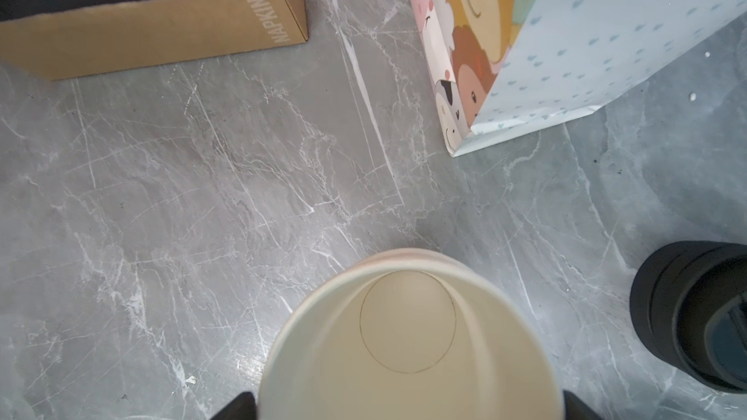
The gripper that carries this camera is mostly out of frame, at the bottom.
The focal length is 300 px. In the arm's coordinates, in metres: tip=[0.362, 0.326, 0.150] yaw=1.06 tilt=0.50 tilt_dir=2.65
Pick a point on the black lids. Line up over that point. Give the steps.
Black lids: pixel (732, 317)
Where the gripper would land: (409, 315)
Error right in the picture ≈ 0.193 m
Error up in the picture ≈ 0.010 m
Picture right, in the arm's axes = (cos(yaw), sin(yaw)) = (cos(1.06), sin(1.06)) = (0.489, 0.872)
Picture up, in the arm's axes = (-sin(yaw), cos(yaw)) = (-0.872, 0.489)
Move = error right × picture right + error up × picture up = 0.193 × (0.489, 0.872) + 0.010 × (-0.872, 0.489) = (0.086, 0.173) m
Goal = tip + move = (0.362, 0.326) + (0.086, 0.173) = (0.448, 0.499) m
Length of the move = √(0.086² + 0.173²) = 0.193 m
Already lined up (within 0.02 m)? 0.193 ≥ 0.02, so no
